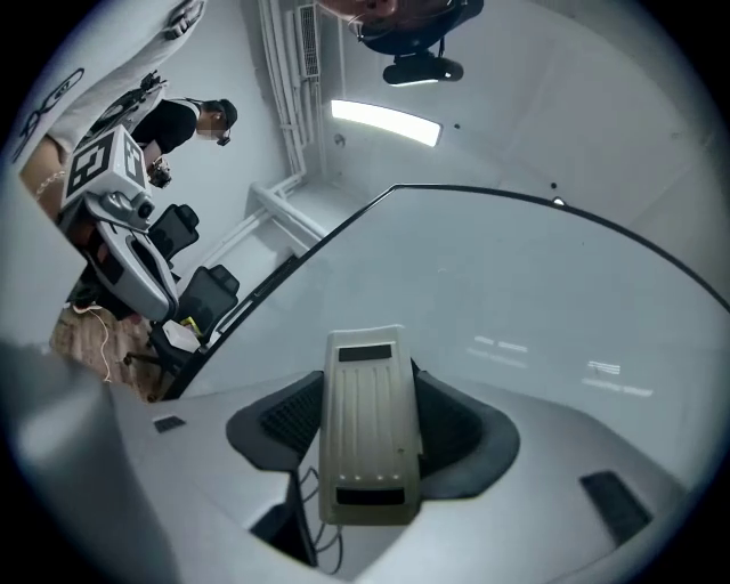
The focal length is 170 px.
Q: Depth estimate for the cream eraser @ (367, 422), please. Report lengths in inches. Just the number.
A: 3.0
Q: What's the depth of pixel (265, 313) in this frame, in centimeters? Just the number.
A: 25.3
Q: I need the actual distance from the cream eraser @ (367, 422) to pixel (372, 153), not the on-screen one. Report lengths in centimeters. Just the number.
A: 273.2
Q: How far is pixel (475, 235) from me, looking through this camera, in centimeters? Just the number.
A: 20.0
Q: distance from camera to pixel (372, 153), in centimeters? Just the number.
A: 199.1
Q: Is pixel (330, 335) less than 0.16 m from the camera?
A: Yep.
